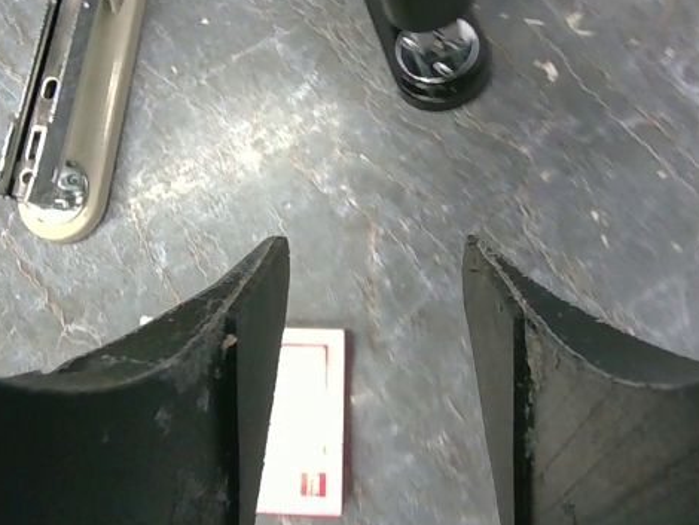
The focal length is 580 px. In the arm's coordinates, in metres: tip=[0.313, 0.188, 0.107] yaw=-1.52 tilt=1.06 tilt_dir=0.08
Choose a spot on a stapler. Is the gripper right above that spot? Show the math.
Stapler: pixel (55, 167)
Spot straight below the gripper: (386, 266)
Error right in the picture: about -0.134 m
Error up in the picture: about 0.041 m
Picture right, in the arm's axes = (cos(yaw), sin(yaw)) = (cos(-1.52), sin(-1.52)) = (0.051, -0.999)
Picture up, in the arm's axes = (-sin(yaw), cos(yaw)) = (0.999, 0.051)
Move = error right * picture right + error up * picture up = -0.134 * (0.051, -0.999) + 0.041 * (0.999, 0.051) = (0.034, 0.136) m
New position = tip + move = (0.313, 0.188) + (0.034, 0.136) = (0.347, 0.324) m
Distance to move = sqrt(0.034^2 + 0.136^2) = 0.140 m
Lined up (within 0.02 m)? 0.140 >= 0.02, so no
